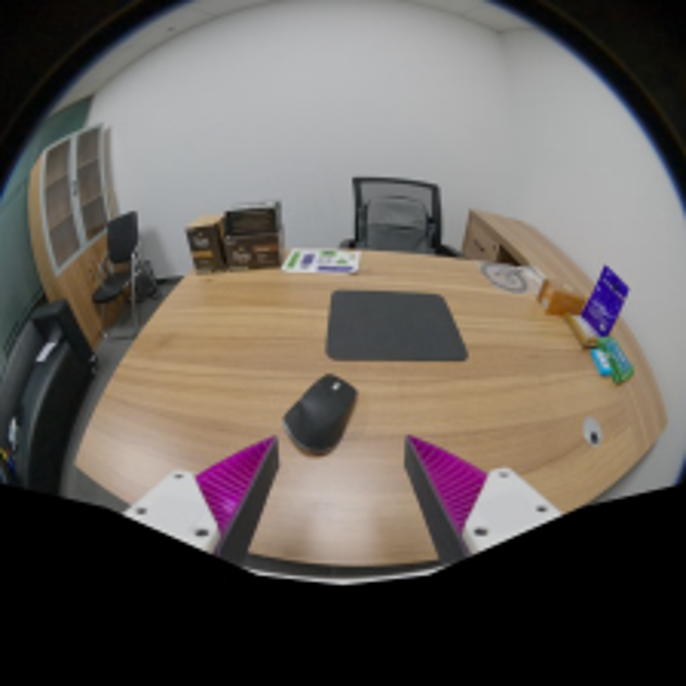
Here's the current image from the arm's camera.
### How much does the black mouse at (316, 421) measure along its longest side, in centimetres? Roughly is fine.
10

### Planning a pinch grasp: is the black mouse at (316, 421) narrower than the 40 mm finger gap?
no

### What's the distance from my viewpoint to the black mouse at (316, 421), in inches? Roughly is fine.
13

